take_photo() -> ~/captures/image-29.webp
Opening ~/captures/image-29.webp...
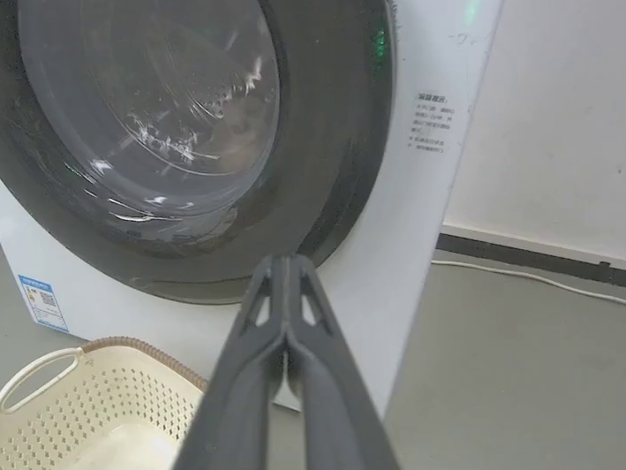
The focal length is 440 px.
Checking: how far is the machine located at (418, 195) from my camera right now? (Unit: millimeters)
394mm
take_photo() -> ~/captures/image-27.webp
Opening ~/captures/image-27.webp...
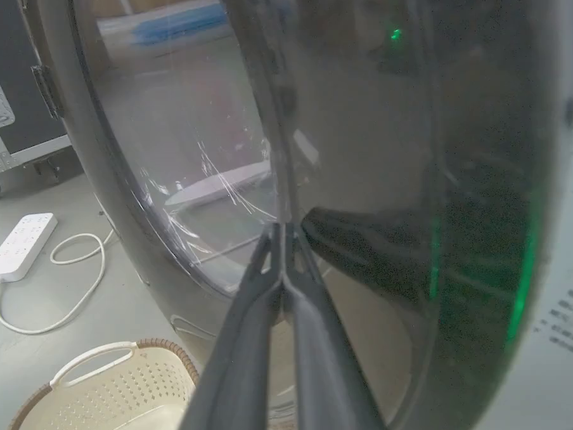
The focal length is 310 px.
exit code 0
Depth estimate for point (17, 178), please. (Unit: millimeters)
1104mm
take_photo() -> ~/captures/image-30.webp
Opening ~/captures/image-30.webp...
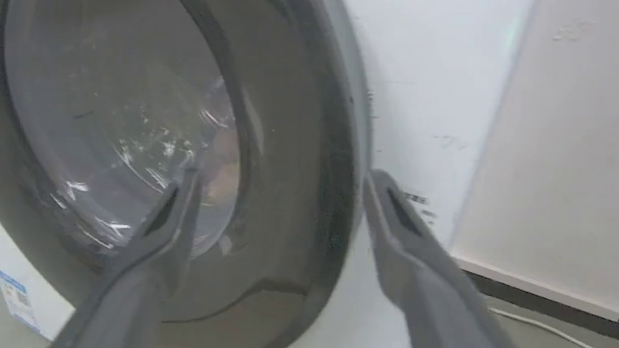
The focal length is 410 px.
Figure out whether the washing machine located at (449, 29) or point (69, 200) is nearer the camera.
the washing machine located at (449, 29)
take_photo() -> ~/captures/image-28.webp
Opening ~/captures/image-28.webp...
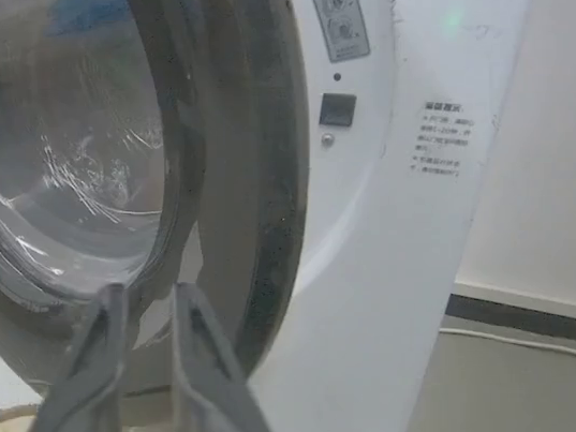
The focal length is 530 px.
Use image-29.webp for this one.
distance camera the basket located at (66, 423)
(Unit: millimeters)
539mm
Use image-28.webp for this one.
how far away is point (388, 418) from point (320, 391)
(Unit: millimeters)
60mm
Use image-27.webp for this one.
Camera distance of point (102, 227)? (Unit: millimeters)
883mm
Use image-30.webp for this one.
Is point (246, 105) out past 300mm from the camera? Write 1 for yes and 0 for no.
0
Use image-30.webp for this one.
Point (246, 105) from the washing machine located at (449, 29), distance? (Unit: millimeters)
126mm
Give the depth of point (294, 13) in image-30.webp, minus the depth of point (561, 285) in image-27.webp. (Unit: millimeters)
85mm
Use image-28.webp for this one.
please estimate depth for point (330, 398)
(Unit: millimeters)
483mm
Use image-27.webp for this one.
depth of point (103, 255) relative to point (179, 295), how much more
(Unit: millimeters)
449mm
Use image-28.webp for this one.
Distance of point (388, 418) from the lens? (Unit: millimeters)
476mm
